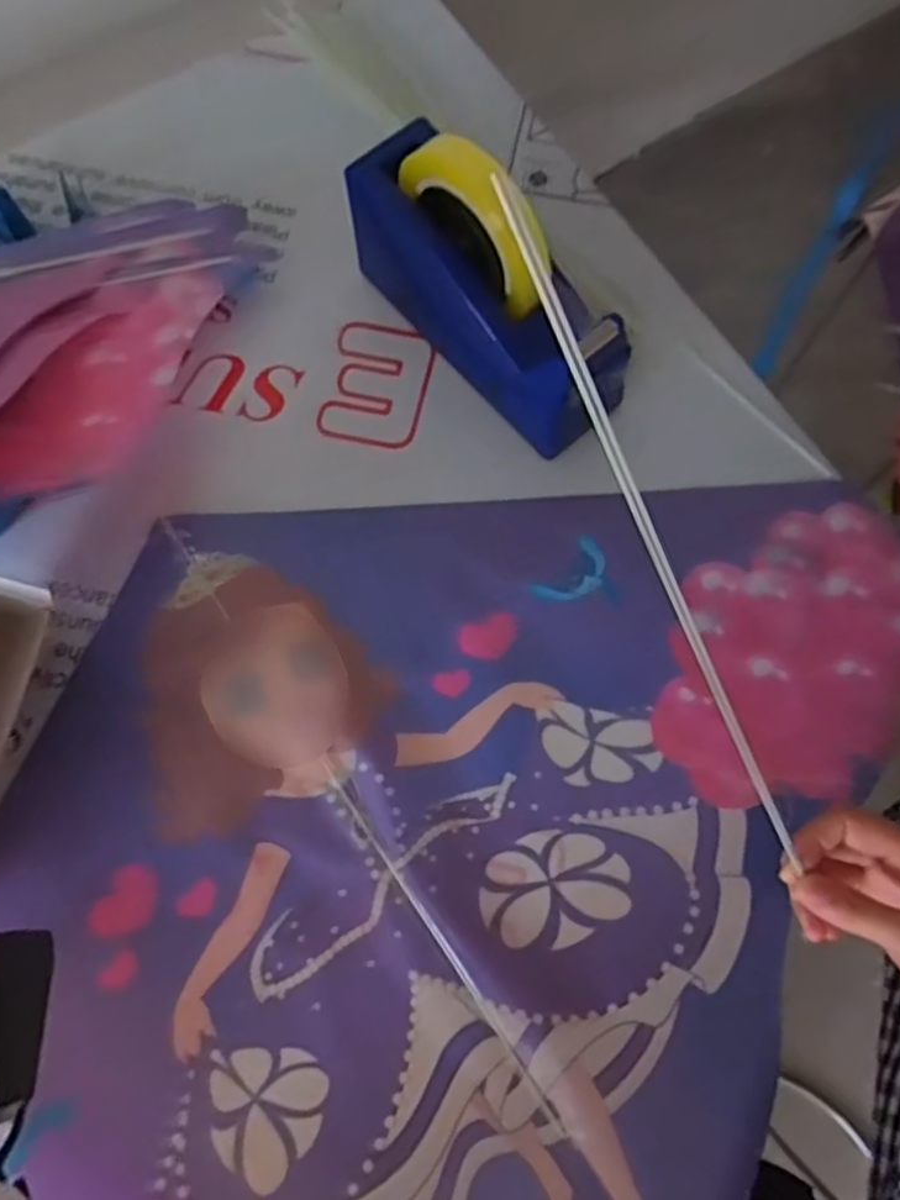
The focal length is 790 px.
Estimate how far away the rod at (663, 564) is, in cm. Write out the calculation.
Opposite edges: (497, 169), (795, 872)
Physical size ≈ 29.2 cm
Apparent size = √((795 - 497)² + (872 - 169)²) = 764 px
Depth = focal length · physical size / apparent size = 790 · 29.2 / 764 = 30.2 cm
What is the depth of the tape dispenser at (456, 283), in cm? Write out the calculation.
Opposite edges: (361, 155), (609, 410)
Physical size ≈ 22.5 cm
Apparent size = √((609 - 361)² + (410 - 155)²) = 356 px
Depth = focal length · physical size / apparent size = 790 · 22.5 / 356 = 49.9 cm
